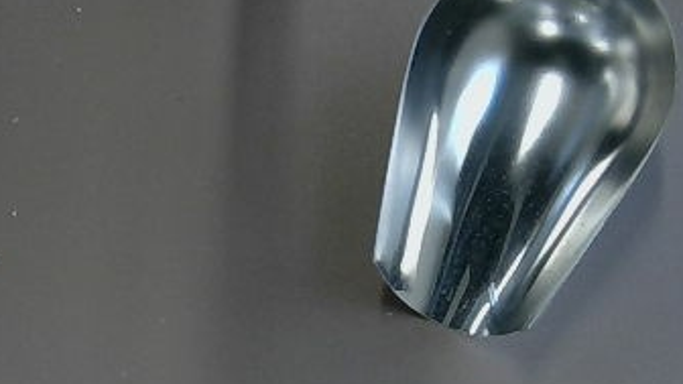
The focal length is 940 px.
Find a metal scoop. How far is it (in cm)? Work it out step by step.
Position in the image: (535, 102)
Edge pixels: (440, 1), (653, 143)
Apparent span = √((653 - 440)² + (143 - 1)²) = 256 px
Physical span ≈ 9.5 cm
Depth = focal length · physical span / apparent span = 940 · 9.5 / 256 = 34.9 cm
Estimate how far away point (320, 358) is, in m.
0.393
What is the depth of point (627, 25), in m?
0.343
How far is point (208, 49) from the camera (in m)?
0.412
